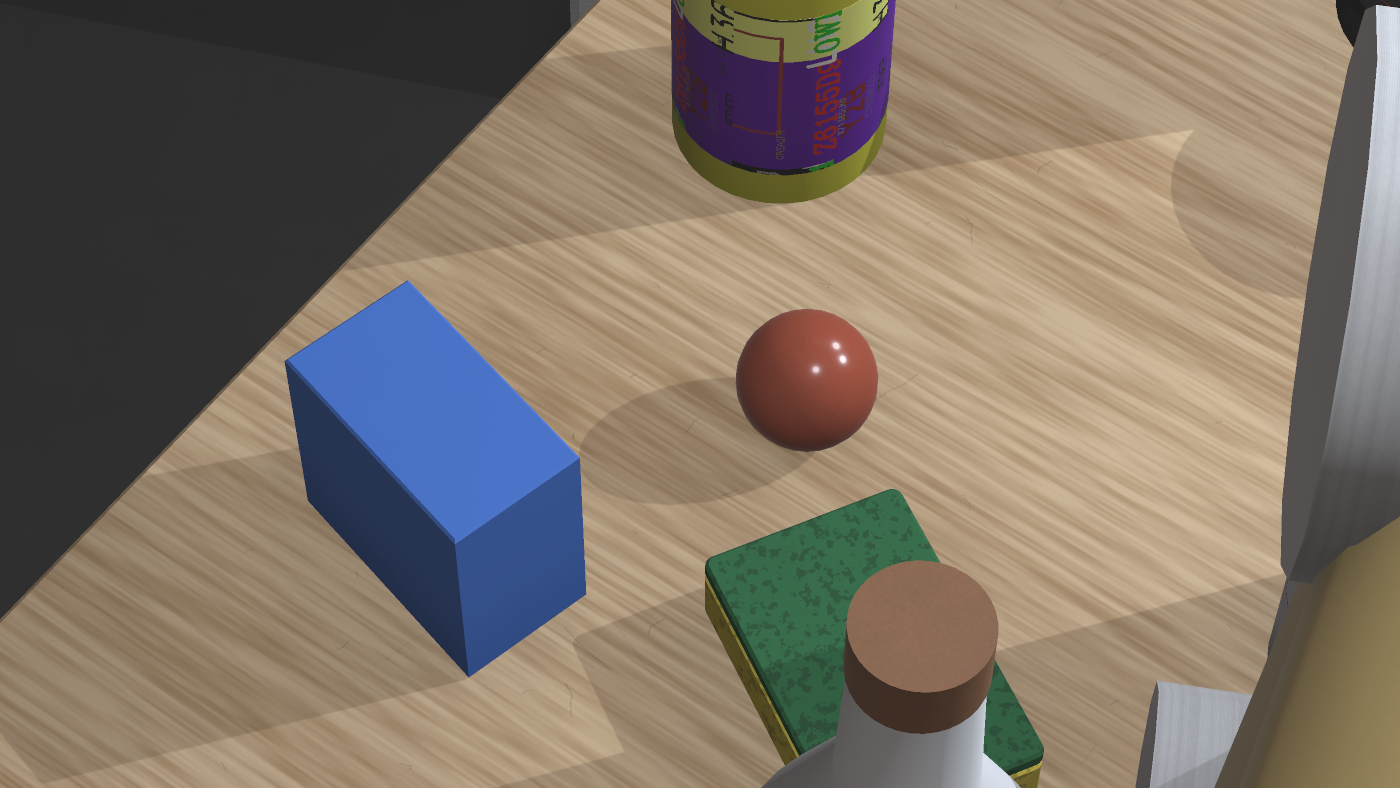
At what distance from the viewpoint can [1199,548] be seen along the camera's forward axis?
3.501 ft

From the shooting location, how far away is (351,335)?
1016 millimetres

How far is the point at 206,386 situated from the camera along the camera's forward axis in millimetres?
2064

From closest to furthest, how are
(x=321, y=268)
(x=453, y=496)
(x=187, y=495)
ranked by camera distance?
1. (x=453, y=496)
2. (x=187, y=495)
3. (x=321, y=268)

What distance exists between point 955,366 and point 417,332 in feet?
0.595

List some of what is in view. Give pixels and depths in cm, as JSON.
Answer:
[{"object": "ball", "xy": [806, 380], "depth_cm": 105.3}]

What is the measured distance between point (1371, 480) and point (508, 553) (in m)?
0.575

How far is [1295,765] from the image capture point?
1.461 ft

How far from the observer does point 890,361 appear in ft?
3.622

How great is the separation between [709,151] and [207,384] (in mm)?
982

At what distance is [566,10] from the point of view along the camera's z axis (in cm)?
222.0

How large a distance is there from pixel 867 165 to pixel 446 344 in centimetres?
19.0

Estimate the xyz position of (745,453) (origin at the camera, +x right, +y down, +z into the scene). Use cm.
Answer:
(1.4, 1.8, 108.5)

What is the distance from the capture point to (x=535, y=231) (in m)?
1.131

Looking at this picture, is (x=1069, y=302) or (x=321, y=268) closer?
(x=1069, y=302)

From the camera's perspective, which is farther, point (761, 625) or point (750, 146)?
point (750, 146)

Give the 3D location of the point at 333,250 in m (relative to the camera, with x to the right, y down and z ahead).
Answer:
(-0.217, -0.085, 2.118)

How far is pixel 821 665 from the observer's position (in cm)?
101.3
